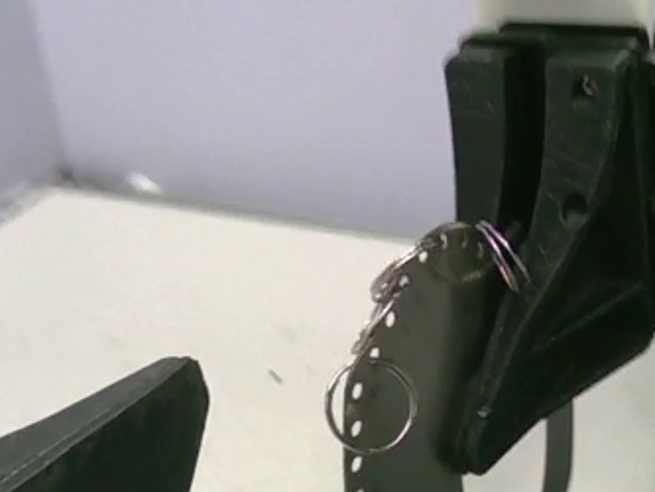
The depth at the spot at pixel (233, 229) is 0.91 meters.
The distance from the camera to the spot at pixel (111, 160) is 1.07 meters.
The spot at pixel (581, 115) is at a depth of 0.23 meters.
Of the spot at pixel (211, 331) and the spot at pixel (396, 170), the shallower in depth is the spot at pixel (211, 331).
The estimated depth of the spot at pixel (496, 349) from the camera is 0.23 meters.
The spot at pixel (557, 166) appears at a camera distance of 0.23 meters.
Measured point to point, the spot at pixel (557, 166) and the spot at pixel (111, 160) are 0.90 meters apart.
